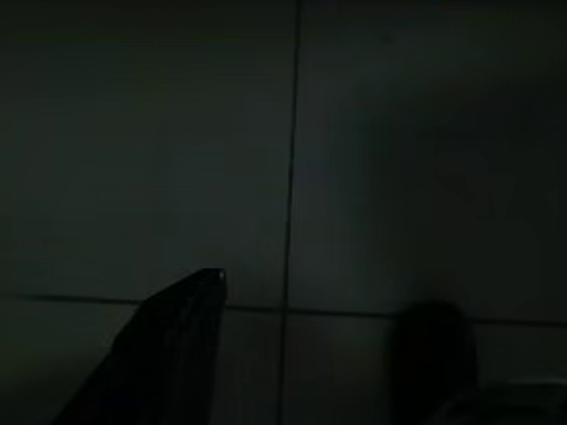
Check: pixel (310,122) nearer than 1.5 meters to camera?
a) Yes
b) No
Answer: a
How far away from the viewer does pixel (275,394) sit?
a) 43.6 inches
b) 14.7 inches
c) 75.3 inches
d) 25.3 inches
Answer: d
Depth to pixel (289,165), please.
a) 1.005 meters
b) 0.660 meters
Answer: b
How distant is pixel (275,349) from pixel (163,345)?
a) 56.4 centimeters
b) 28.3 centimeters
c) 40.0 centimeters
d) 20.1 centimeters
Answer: a
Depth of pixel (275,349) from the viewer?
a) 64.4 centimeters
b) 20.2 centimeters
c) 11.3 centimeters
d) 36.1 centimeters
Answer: a
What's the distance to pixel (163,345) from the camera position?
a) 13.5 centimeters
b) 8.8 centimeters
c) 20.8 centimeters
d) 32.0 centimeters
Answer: b
